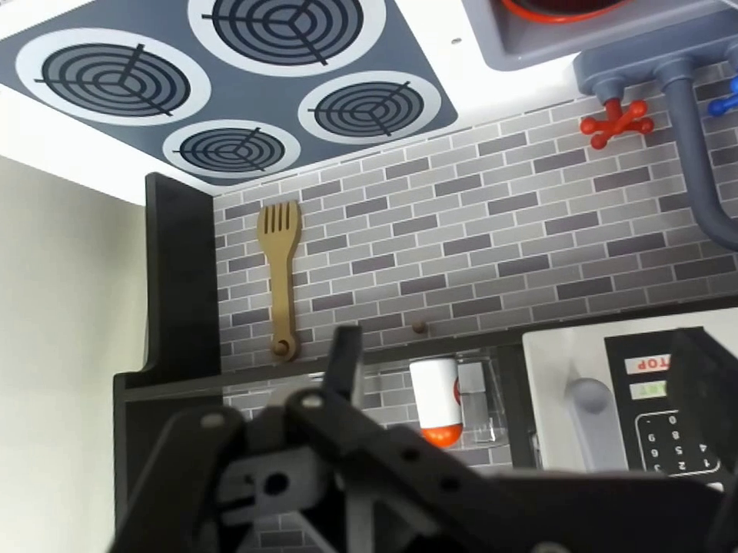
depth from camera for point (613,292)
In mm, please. Point (613,292) sits about 423 mm away.
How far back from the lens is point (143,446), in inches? I'd estimate 18.9 in.
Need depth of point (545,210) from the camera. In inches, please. Somewhere near 17.8 in.
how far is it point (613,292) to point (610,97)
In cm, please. It comes to 14.4 cm.
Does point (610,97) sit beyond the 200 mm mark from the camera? yes
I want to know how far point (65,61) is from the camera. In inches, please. 15.4 in or so.
